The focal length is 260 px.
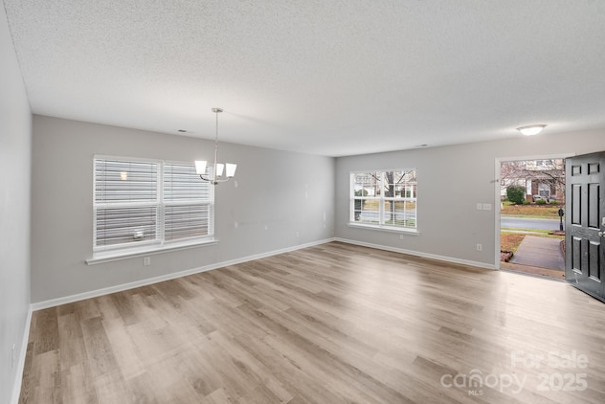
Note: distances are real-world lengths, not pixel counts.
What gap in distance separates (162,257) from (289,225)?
9.50ft

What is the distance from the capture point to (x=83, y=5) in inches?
54.0

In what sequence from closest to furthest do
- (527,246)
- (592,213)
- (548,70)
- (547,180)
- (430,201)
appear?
1. (548,70)
2. (592,213)
3. (430,201)
4. (527,246)
5. (547,180)

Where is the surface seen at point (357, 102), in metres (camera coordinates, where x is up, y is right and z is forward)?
(1.10, 0.61, 2.88)

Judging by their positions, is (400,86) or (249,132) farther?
(249,132)

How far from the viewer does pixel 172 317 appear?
10.0ft

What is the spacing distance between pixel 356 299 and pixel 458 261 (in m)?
2.97

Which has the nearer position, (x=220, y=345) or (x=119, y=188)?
(x=220, y=345)

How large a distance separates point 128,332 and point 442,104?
4.19 meters

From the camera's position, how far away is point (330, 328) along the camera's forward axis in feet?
9.13

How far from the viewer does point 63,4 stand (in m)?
1.37

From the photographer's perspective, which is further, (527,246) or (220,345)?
(527,246)

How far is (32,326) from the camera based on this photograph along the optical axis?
2827 mm

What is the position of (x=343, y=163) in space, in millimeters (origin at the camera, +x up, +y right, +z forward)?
(1102, 1157, 7373)

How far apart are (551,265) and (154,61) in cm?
739

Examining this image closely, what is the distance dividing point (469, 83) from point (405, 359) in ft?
8.29

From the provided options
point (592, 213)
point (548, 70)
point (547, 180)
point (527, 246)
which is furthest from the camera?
point (547, 180)

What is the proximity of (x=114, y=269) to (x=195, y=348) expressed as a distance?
228 centimetres

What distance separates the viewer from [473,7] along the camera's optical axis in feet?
4.48

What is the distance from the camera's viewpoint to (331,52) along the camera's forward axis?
1.83m

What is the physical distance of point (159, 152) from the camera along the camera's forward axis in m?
4.28

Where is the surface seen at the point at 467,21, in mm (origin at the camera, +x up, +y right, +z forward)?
(1035, 948, 1487)

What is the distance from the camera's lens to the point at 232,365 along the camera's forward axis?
7.27ft
